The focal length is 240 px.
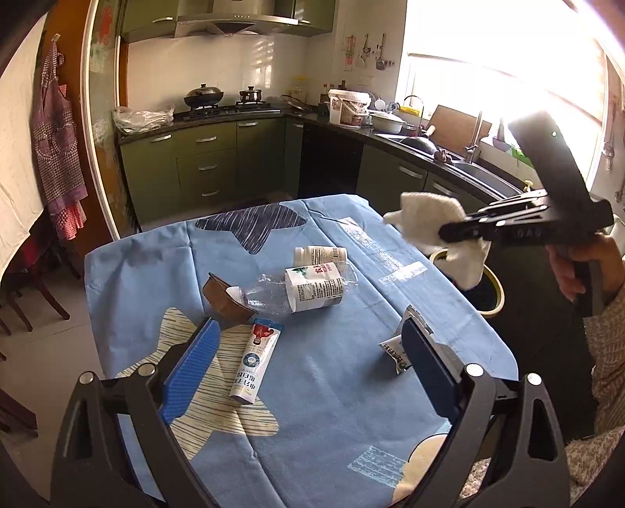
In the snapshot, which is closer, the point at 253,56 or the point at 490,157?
the point at 490,157

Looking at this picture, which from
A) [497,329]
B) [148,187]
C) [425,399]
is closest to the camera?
[425,399]

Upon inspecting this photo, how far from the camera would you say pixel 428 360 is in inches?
3.23

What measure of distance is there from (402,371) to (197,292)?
1.052ft

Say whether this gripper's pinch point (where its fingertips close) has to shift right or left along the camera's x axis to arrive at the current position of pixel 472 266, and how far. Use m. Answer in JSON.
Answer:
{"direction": "right", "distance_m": 0.160}

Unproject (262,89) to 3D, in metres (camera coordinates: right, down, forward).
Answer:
(-0.458, -1.609, 1.889)

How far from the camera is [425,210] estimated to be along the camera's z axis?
0.676 ft

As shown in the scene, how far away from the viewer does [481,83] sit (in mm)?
877

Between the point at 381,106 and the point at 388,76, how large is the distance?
0.990 feet

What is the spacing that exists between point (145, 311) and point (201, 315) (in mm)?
100

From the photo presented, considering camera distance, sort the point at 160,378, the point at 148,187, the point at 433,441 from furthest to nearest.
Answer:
1. the point at 148,187
2. the point at 433,441
3. the point at 160,378

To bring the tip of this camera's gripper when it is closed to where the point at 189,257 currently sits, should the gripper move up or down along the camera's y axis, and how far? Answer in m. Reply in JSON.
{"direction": "up", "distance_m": 0.032}

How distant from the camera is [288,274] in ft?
1.058

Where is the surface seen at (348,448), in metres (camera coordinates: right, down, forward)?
(0.041, 0.209, 0.196)

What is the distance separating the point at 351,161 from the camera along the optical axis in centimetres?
123.8

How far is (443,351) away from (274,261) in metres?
0.359

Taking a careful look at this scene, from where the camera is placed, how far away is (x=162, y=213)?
161.8cm

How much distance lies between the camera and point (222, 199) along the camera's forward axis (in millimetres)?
1853

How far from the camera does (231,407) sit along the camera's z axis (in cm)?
22.3

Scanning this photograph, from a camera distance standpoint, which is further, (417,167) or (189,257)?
(417,167)

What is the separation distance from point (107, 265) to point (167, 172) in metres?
1.418

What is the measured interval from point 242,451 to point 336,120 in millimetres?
1482

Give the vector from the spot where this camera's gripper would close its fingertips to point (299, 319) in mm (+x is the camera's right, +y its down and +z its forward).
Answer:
(-15, 54, 201)

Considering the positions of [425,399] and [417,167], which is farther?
[417,167]

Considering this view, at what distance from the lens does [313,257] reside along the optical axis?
371 mm

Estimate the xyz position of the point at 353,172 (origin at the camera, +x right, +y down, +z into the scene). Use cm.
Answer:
(24.1, -46.0, 126.0)

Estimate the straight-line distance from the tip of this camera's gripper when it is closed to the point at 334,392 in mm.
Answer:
177
